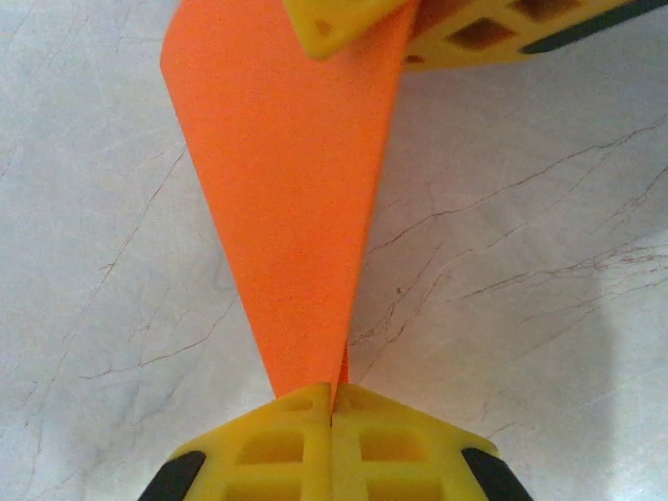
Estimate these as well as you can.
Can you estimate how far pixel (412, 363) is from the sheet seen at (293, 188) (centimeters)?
~6.0cm.
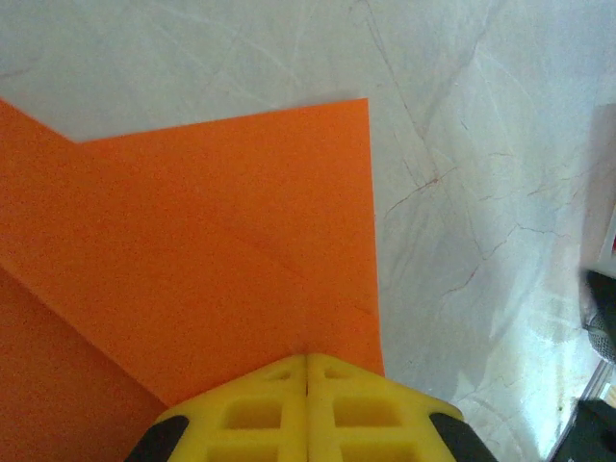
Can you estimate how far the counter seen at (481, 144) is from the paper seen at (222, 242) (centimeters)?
~11.1cm.
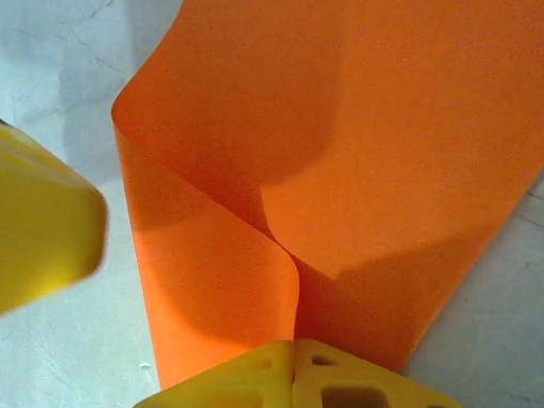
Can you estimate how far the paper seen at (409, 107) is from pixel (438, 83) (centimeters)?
~0.6cm.
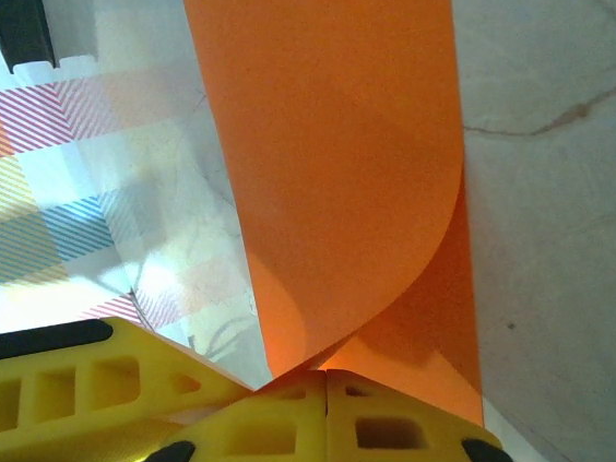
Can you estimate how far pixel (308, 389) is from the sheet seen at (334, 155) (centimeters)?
~5.1cm.
